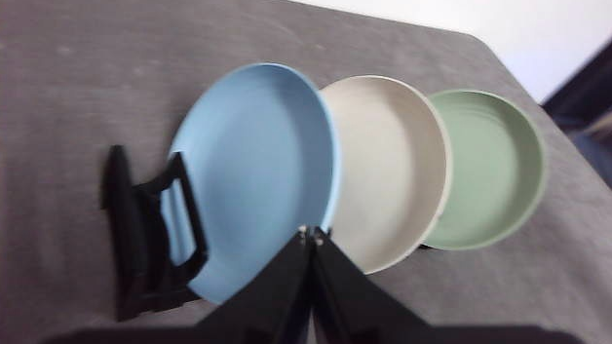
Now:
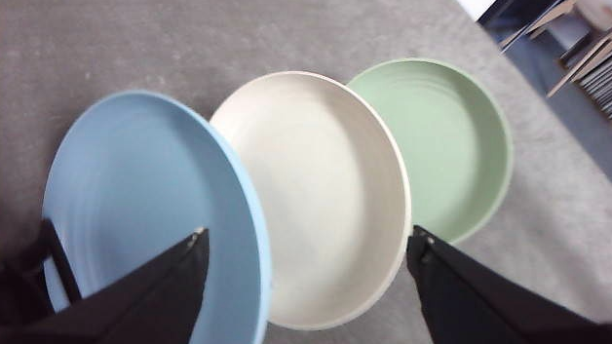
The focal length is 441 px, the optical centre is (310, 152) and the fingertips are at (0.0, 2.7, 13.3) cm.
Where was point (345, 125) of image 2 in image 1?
[405, 123]
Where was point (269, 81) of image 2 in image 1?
[349, 83]
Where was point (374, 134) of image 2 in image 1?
[429, 128]
